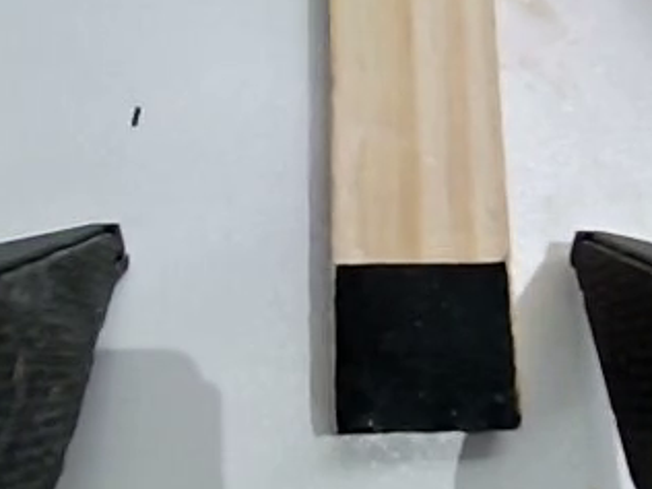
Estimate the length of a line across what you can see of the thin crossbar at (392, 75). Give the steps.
Real span: about 2.7 cm
Opposite edges: (330, 77), (497, 72)
Apparent span = sqrt((497 - 330)^2 + (77 - 72)^2) = 167 px
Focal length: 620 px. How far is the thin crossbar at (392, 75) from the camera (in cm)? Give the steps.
Depth = focal length * real span / apparent span = 620 * 2.7 / 167 = 10.0 cm
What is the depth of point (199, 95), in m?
0.110
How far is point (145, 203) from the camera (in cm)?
10.5
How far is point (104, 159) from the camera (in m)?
0.107
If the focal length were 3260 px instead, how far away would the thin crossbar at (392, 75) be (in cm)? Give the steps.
Depth = focal length * real span / apparent span = 3260 * 2.7 / 167 = 52.7 cm
